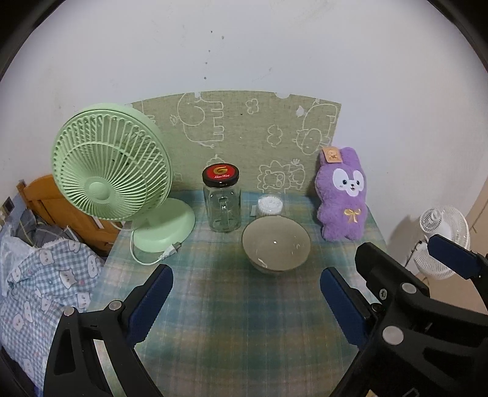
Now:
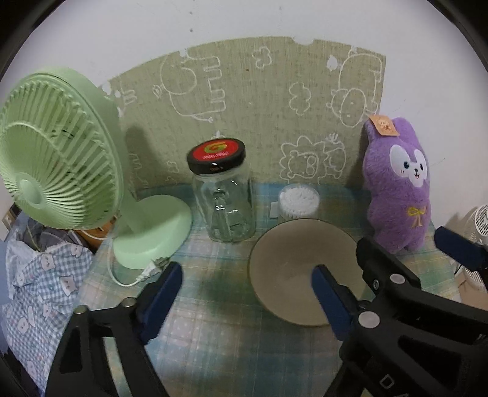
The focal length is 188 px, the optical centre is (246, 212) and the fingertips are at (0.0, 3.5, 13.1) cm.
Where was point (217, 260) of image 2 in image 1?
[216, 243]
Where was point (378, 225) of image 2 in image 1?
[324, 221]
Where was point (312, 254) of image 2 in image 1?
[279, 237]
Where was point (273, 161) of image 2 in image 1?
[253, 177]
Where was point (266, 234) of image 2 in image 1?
[248, 226]
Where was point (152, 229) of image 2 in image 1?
[166, 223]
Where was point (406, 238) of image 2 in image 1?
[344, 229]
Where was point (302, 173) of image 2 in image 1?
[273, 185]
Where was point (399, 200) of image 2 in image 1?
[338, 204]
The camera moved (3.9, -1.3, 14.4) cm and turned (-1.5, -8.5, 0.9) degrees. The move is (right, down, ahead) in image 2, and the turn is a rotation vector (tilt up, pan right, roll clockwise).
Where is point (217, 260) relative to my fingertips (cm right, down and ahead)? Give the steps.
Same point in image 1: (216, 243)
Lens distortion: small
With the camera's turn undone = (216, 243) rotated by (1.5, 8.5, -0.9) degrees = (245, 238)
Disparity in x = 245 - 217 = 28 px
Pixels from centre = 245 - 246 = -1 px
Depth = (focal length × move right - pixels from centre × move ahead) / disparity = (188 × 3.9 - (-1) × 14.4) / 28 = (733.2 - (-14.4)) / 28 = 747.6 / 28 = 26.7 cm
Right of the camera ≈ -4.2 cm
Down from the camera ≈ 7.0 cm
Offset = (right, down, depth) - fingertips = (-4.2, 7.0, 26.7) - (0.0, 3.5, 13.1) = (-4.2, 3.5, 13.6) cm
Between the fingers? no
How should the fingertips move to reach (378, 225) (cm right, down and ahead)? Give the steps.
Same point in image 1: (324, 221)
Lens distortion: too large to triangulate
Depth ≈ 23.3 cm
Right of the camera ≈ 20.0 cm
Down from the camera ≈ 1.9 cm
Offset = (right, down, depth) - fingertips = (20.0, 1.9, 23.3) - (0.0, 3.5, 13.1) = (20.0, -1.6, 10.2) cm
Between the fingers? no
